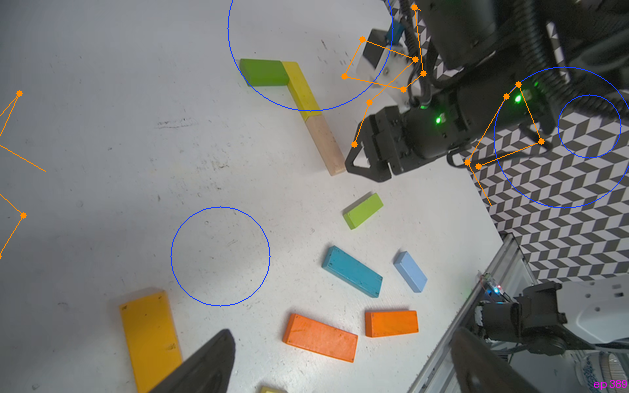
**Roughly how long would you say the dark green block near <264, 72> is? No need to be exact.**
That's around 7 centimetres.

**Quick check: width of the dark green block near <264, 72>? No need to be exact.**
It measures about 4 centimetres.

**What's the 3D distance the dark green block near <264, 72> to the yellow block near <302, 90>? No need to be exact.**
The distance is about 6 centimetres.

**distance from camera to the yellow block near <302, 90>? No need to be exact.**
About 34 centimetres.

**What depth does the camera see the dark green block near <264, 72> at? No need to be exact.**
31 centimetres from the camera.

